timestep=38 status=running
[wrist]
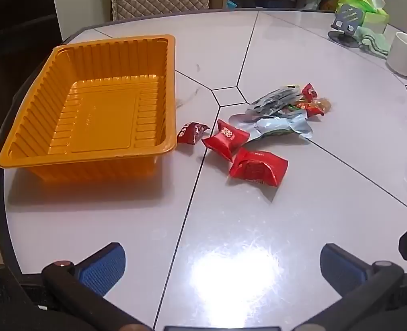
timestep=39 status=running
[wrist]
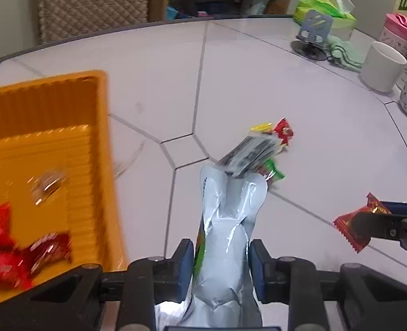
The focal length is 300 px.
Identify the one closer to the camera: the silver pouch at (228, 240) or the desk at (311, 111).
silver pouch
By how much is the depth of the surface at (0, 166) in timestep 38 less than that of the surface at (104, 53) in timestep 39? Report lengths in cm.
21.1
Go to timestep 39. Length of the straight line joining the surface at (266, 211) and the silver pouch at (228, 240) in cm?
18.4
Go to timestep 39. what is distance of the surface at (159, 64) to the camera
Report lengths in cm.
49.1
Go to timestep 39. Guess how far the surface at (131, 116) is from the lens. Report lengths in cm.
39.8
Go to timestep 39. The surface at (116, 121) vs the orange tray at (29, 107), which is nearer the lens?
orange tray at (29, 107)
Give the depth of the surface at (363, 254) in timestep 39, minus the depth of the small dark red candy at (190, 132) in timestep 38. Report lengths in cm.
-10.1
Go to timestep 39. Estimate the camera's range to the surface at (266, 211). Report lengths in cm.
32.2
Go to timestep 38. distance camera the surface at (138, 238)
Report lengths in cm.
31.6
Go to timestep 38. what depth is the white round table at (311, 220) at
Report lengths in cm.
33.4
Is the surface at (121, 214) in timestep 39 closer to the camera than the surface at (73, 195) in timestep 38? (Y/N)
Y
